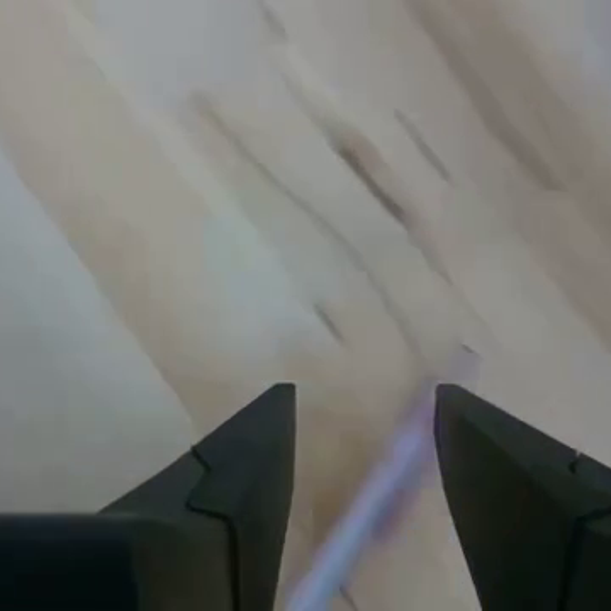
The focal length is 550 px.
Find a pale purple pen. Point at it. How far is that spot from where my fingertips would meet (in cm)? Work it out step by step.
Where the fingertips would meet: at (368, 402), depth ≈ 10.9 cm
Pale purple pen: at (397, 474), depth ≈ 14.8 cm
Ahead = object depth − fingertip depth = 14.8 − 10.9 = 3.9 cm
Right of the fingertips ≈ 1.2 cm
Down from the fingertips ≈ 2.6 cm
Distance = √(ahead² + right² + down²) = √(3.9² + 1.2² + 2.6²) = 4.8 cm
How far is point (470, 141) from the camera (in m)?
0.169
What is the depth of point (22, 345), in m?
0.140
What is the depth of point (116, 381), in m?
0.142
